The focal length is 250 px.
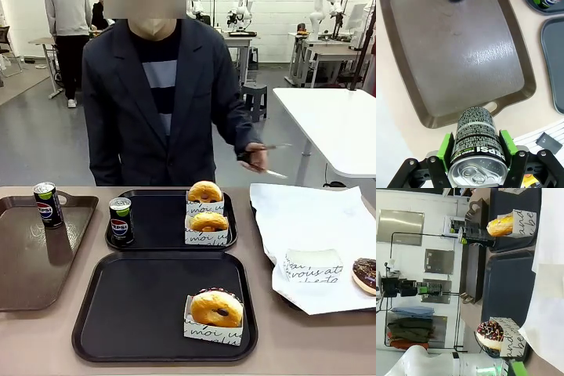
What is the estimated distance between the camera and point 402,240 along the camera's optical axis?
11.623 ft

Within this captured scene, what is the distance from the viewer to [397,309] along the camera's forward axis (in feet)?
11.39

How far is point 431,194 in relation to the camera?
3.55 meters

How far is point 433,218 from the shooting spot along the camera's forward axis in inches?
140.94

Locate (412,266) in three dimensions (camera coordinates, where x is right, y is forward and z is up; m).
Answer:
(-0.820, 3.568, 0.236)

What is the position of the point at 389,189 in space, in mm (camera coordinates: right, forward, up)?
(-1138, 3470, 1383)

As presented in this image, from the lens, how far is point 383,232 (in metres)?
3.50

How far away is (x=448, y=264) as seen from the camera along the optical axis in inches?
143.46

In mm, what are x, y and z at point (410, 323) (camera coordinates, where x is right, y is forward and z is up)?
(-832, 3497, -592)

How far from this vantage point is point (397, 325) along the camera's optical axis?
136.80 inches

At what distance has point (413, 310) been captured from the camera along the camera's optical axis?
11.464 feet

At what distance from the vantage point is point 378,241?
11.477ft
